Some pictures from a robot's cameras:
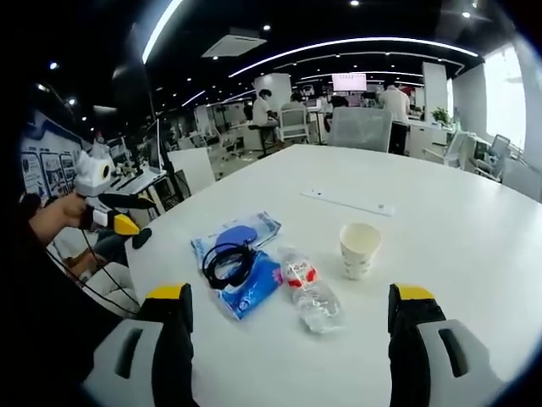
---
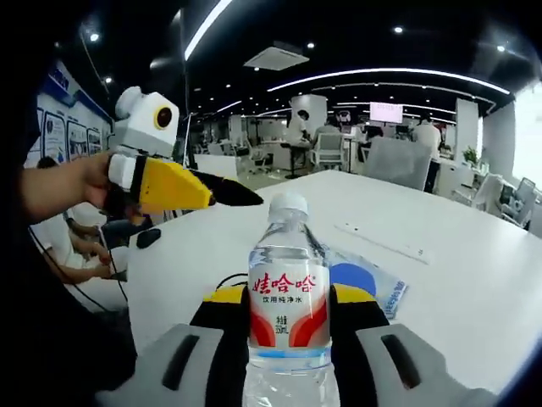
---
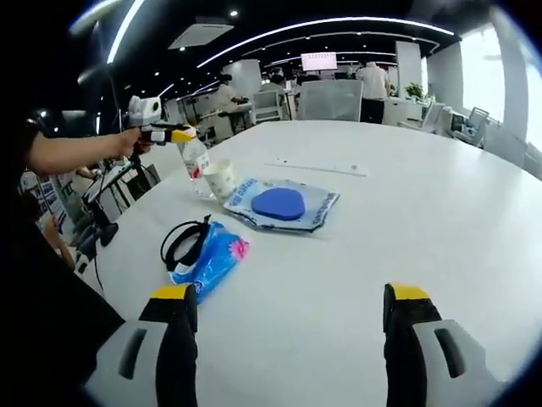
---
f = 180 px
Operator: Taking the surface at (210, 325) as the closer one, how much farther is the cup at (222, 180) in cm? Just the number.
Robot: 17.6
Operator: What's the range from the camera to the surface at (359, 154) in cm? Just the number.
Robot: 50.0
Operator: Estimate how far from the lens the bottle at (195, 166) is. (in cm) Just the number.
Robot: 37.6
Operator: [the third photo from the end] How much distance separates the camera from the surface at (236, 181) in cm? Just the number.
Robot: 85.2
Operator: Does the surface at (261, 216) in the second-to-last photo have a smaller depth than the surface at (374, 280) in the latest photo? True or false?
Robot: False.
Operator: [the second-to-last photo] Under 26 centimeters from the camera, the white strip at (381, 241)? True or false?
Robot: False.
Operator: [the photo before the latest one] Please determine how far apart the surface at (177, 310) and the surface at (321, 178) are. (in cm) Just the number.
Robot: 91.8
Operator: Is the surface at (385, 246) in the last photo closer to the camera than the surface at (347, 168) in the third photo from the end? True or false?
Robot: True.
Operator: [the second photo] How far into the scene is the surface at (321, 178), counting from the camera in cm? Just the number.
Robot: 99.3
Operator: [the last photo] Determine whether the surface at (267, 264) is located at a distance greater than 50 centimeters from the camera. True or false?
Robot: False.
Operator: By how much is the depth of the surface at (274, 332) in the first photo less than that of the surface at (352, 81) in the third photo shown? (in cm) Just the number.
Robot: 57.7
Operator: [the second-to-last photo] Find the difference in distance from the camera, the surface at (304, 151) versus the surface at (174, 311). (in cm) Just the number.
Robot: 344.4
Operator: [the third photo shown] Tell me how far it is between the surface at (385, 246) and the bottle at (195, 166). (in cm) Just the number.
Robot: 41.7
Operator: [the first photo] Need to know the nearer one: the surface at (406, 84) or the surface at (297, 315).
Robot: surface at (297, 315)
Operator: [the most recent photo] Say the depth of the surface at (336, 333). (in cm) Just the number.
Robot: 15.9
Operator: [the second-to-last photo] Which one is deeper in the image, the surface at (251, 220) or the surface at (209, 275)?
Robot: surface at (251, 220)
